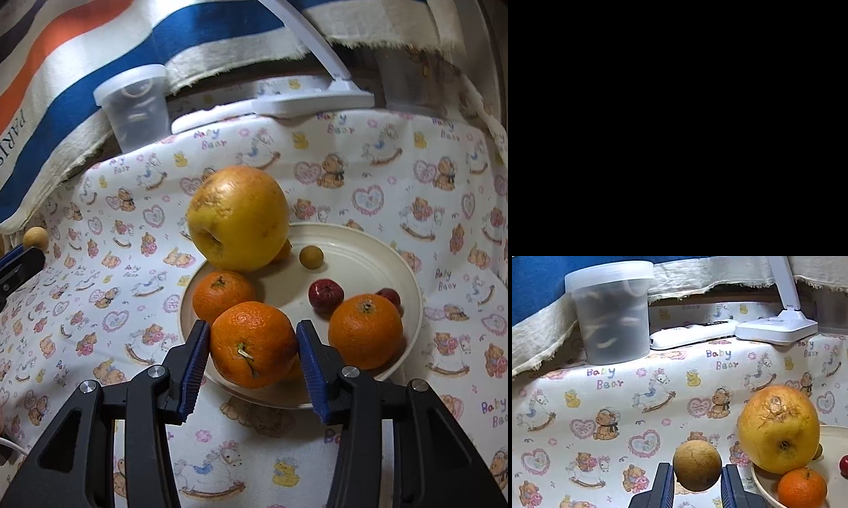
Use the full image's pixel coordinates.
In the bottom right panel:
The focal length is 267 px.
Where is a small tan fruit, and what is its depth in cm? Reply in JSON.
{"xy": [696, 465], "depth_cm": 11.6}
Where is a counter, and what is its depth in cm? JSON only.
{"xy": [543, 459], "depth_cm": 26.6}
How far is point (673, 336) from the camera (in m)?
0.326
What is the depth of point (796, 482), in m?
0.226
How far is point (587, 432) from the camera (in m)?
0.275
